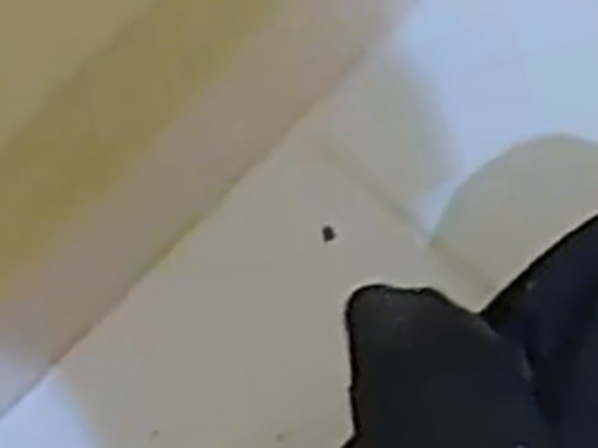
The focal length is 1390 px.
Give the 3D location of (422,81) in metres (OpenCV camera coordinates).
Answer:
(0.062, -0.071, 0.691)

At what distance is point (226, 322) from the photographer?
657 millimetres

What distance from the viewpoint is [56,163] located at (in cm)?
54.7

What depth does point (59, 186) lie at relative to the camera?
0.558 m

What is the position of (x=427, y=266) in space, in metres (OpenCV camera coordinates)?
(0.062, 0.020, 0.666)

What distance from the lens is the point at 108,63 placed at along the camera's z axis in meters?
0.525

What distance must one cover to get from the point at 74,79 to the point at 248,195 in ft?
0.570

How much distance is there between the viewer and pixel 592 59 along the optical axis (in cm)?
67.9

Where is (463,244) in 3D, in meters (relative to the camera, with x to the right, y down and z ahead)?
(0.079, 0.010, 0.669)

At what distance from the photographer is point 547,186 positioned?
26.55 inches

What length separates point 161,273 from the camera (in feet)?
2.207

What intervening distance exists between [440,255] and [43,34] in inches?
9.34

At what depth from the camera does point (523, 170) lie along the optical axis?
2.223ft

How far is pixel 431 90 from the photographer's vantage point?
690mm

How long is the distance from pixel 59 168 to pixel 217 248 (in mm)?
138
